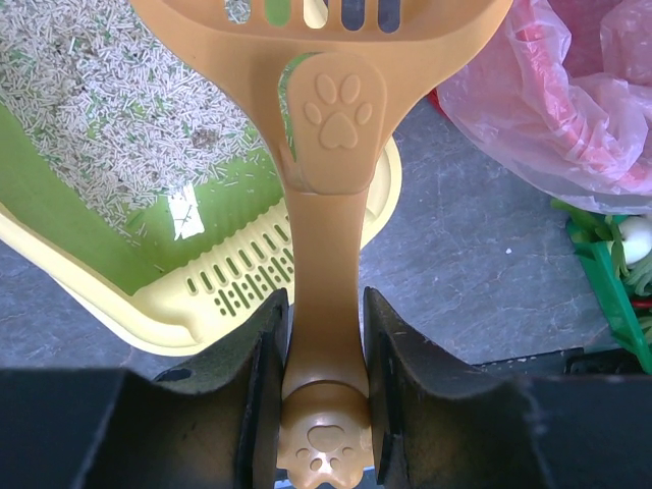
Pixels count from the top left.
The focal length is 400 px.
Prompt: Tell me if the spot at pixel (175,337) is beyond 73 cm from the camera. Return a boolean.
Response: False

Prompt: Say the depth of the spot at pixel (563,266). Use cm. Answer in a sentence.
Response: Its depth is about 51.0 cm.

Prompt: i need the depth for the spot at pixel (265,131)
Use cm. Tell me briefly.
Response: Somewhere near 10.2 cm.

Prompt: The spot at pixel (33,286): less than 20 cm from camera? Return a boolean.
Response: False

